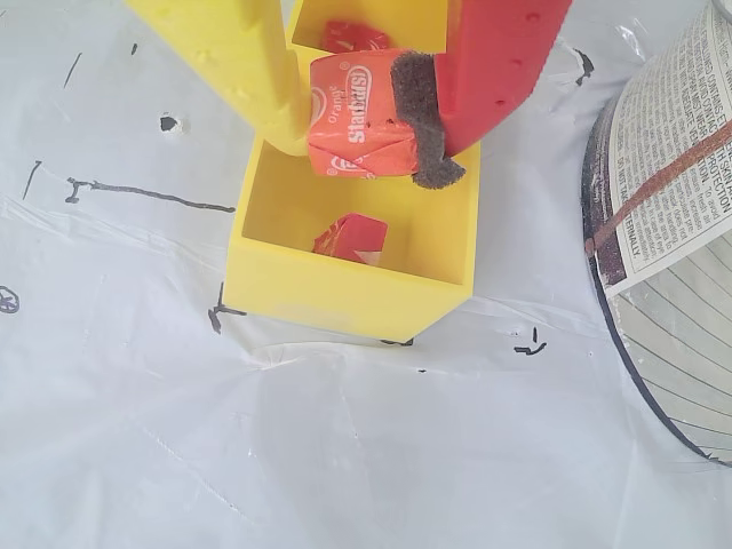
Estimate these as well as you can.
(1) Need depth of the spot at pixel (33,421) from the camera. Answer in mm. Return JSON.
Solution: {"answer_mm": 135}
